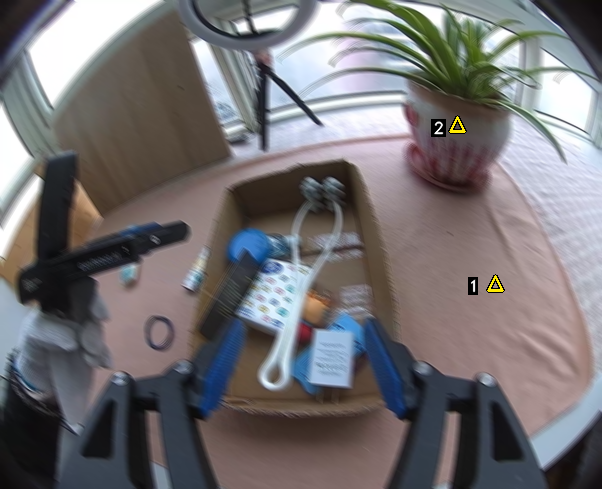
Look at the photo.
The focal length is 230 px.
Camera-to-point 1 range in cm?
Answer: 19.8 cm.
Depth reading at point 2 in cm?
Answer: 18.3 cm.
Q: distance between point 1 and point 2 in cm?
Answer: 18.6 cm.
